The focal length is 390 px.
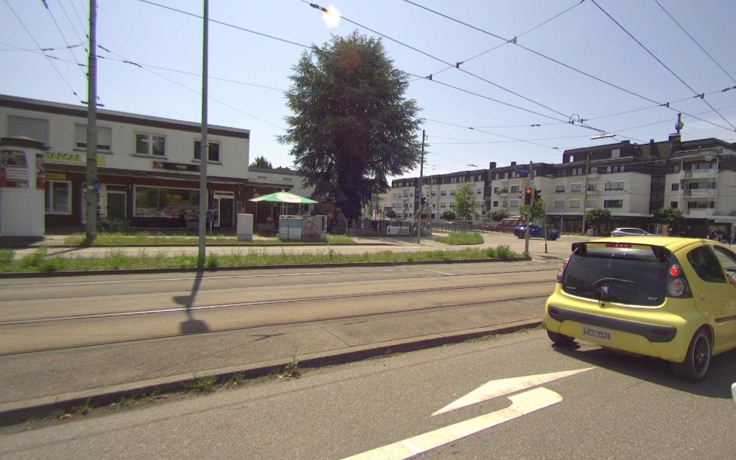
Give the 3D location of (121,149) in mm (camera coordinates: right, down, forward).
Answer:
(-14775, -4640, 23596)

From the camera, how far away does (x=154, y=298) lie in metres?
6.56

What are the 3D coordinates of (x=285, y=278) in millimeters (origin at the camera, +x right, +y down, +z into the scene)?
(-1915, 1088, 9047)

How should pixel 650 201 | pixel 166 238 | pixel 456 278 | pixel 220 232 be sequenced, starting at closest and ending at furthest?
1. pixel 456 278
2. pixel 166 238
3. pixel 220 232
4. pixel 650 201

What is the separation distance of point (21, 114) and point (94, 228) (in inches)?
281

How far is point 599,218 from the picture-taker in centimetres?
6110

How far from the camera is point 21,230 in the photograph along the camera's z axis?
1617 cm

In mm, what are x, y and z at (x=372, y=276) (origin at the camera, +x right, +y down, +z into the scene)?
(107, 1127, 9930)

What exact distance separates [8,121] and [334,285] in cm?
2345

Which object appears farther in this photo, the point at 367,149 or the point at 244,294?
the point at 367,149

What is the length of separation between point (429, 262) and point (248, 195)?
833 inches

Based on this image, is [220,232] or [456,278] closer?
[456,278]

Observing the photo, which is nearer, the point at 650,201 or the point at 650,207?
the point at 650,207

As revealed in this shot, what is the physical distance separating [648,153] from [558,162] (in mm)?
13785

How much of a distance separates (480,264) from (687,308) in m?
9.64

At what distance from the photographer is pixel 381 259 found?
41.5 feet

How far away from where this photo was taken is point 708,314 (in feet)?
13.5

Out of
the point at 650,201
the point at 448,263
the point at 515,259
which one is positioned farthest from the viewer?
the point at 650,201

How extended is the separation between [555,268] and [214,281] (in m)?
6.63

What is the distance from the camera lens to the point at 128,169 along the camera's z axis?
938 inches

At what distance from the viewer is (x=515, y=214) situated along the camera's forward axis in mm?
66889

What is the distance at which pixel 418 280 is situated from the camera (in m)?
9.44

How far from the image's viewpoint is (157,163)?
962 inches
